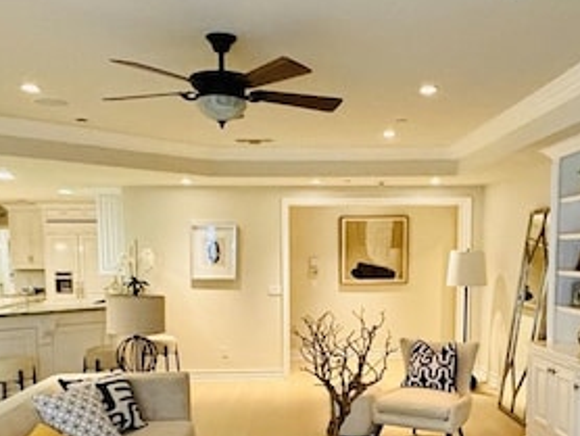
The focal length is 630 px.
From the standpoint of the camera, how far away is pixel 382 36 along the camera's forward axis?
3.60 m

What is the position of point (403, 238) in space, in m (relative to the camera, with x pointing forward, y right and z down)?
(9.00, 1.64, 0.33)

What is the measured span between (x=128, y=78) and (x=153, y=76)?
0.18 metres

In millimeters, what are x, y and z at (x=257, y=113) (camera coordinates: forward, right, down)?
(5334, -251, -811)

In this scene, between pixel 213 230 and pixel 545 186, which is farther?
pixel 213 230

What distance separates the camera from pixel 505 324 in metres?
6.90

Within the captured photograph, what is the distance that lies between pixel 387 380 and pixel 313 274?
6.46 ft

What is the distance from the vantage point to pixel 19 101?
199 inches

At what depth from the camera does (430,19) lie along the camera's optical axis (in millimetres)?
3343

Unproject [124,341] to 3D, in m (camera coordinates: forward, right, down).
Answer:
(6.42, -1.70, 1.28)

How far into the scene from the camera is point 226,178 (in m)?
7.03

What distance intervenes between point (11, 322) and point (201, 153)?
2.56 m

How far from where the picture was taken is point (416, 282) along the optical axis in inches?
353

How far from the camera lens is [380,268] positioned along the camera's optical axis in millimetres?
8965

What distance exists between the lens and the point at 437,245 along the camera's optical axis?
906 centimetres

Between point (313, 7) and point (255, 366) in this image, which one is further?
point (255, 366)

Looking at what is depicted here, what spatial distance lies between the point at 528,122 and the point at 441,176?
2020mm

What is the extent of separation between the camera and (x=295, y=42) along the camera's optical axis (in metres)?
3.73

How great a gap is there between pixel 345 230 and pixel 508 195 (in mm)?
2580

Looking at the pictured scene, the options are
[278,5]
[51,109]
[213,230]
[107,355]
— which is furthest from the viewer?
[213,230]

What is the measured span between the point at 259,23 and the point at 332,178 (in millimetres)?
3842

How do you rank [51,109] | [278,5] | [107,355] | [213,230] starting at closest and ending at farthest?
1. [278,5]
2. [51,109]
3. [107,355]
4. [213,230]

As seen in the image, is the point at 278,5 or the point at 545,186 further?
the point at 545,186
